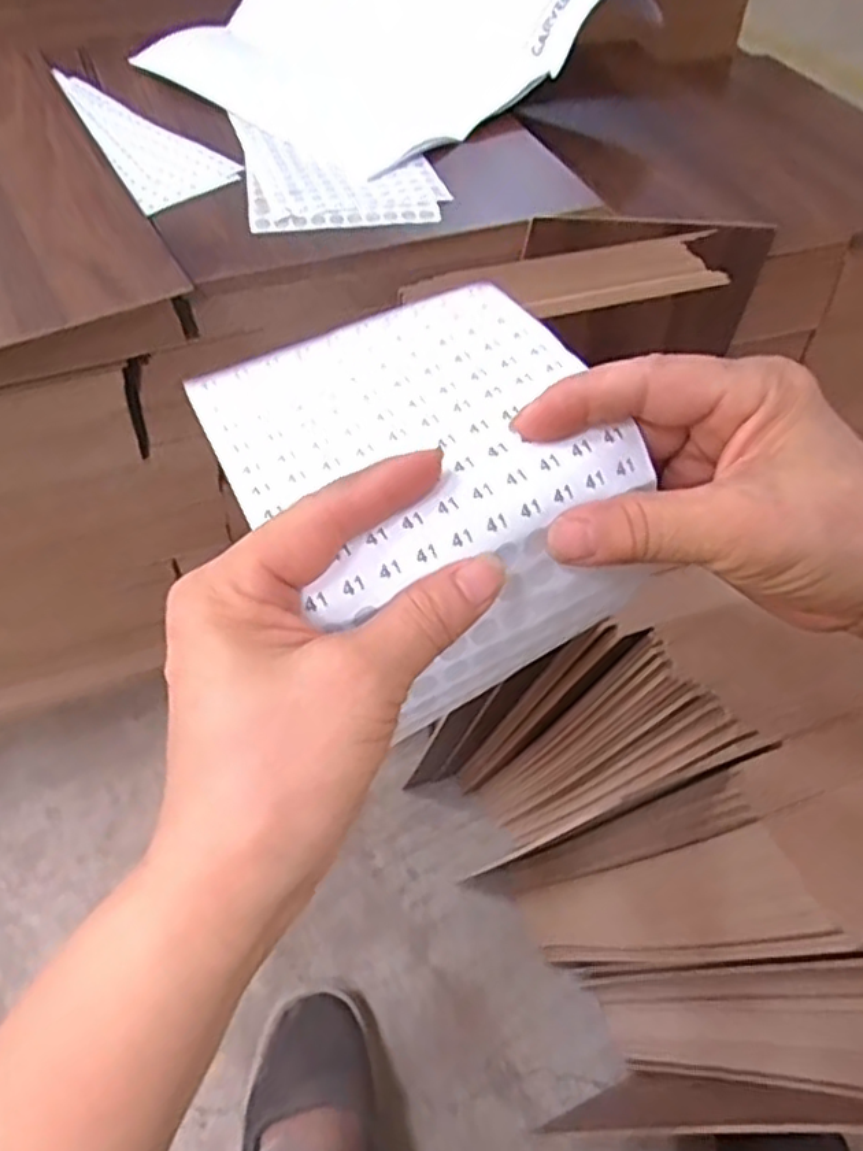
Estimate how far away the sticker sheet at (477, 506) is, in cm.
29.4
